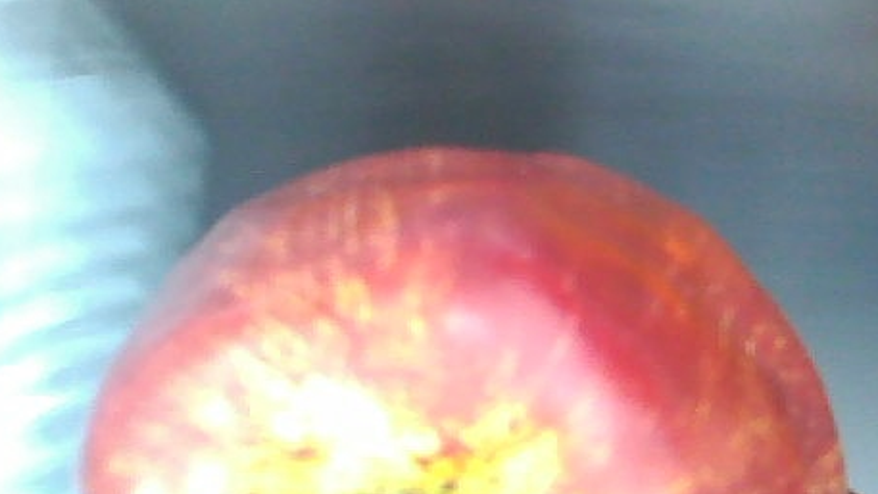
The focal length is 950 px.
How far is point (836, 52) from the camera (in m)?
0.333
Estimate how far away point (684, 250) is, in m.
0.093
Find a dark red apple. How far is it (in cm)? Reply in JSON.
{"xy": [467, 483], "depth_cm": 8.3}
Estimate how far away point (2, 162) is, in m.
0.277
